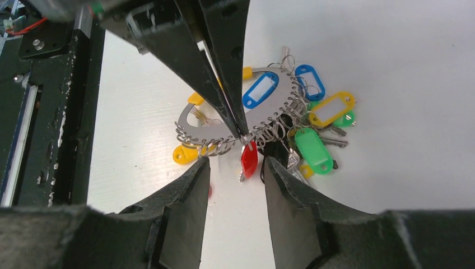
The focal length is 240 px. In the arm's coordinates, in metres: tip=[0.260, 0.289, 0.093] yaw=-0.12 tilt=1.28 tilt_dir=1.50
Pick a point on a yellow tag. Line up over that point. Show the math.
Yellow tag: at (307, 173)
Going straight down, the gripper lands at: (253, 187)
Error right in the picture: about 0.053 m
Error up in the picture: about 0.011 m
Picture right, in the arm's axes = (cos(yaw), sin(yaw)) = (cos(-0.12), sin(-0.12)) = (0.993, -0.120)
Picture up, in the arm's axes = (-sin(yaw), cos(yaw)) = (0.120, 0.993)
Move = error right * picture right + error up * picture up = 0.053 * (0.993, -0.120) + 0.011 * (0.120, 0.993) = (0.054, 0.005) m
New position = tip + move = (0.260, 0.289) + (0.054, 0.005) = (0.314, 0.294) m
Length of the move = sqrt(0.054^2 + 0.005^2) = 0.054 m
Lined up before the move (within 0.02 m)? 0.054 >= 0.02, so no
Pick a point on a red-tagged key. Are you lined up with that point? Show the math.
Red-tagged key: at (250, 159)
Going straight down, the gripper lands at: (253, 187)
Error right in the picture: about 0.002 m
Error up in the picture: about 0.018 m
Picture right, in the arm's axes = (cos(yaw), sin(yaw)) = (cos(-0.12), sin(-0.12)) = (0.993, -0.120)
Picture up, in the arm's axes = (-sin(yaw), cos(yaw)) = (0.120, 0.993)
Move = error right * picture right + error up * picture up = 0.002 * (0.993, -0.120) + 0.018 * (0.120, 0.993) = (0.004, 0.018) m
New position = tip + move = (0.260, 0.289) + (0.004, 0.018) = (0.264, 0.307) m
Length of the move = sqrt(0.004^2 + 0.018^2) = 0.018 m
Lined up (within 0.02 m)? 0.018 < 0.02, so yes
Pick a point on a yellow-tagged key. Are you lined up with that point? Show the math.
Yellow-tagged key: at (334, 106)
Going straight down, the gripper lands at: (253, 187)
Error right in the picture: about 0.085 m
Error up in the picture: about 0.076 m
Picture right, in the arm's axes = (cos(yaw), sin(yaw)) = (cos(-0.12), sin(-0.12)) = (0.993, -0.120)
Picture up, in the arm's axes = (-sin(yaw), cos(yaw)) = (0.120, 0.993)
Move = error right * picture right + error up * picture up = 0.085 * (0.993, -0.120) + 0.076 * (0.120, 0.993) = (0.094, 0.065) m
New position = tip + move = (0.260, 0.289) + (0.094, 0.065) = (0.354, 0.354) m
Length of the move = sqrt(0.094^2 + 0.065^2) = 0.114 m
Lined up (within 0.02 m)? 0.114 >= 0.02, so no
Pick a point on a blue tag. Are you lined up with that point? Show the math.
Blue tag: at (306, 72)
Going straight down, the gripper lands at: (253, 187)
Error right in the picture: about 0.063 m
Error up in the picture: about 0.124 m
Picture right, in the arm's axes = (cos(yaw), sin(yaw)) = (cos(-0.12), sin(-0.12)) = (0.993, -0.120)
Picture up, in the arm's axes = (-sin(yaw), cos(yaw)) = (0.120, 0.993)
Move = error right * picture right + error up * picture up = 0.063 * (0.993, -0.120) + 0.124 * (0.120, 0.993) = (0.077, 0.116) m
New position = tip + move = (0.260, 0.289) + (0.077, 0.116) = (0.337, 0.405) m
Length of the move = sqrt(0.077^2 + 0.116^2) = 0.139 m
Lined up (within 0.02 m)? 0.139 >= 0.02, so no
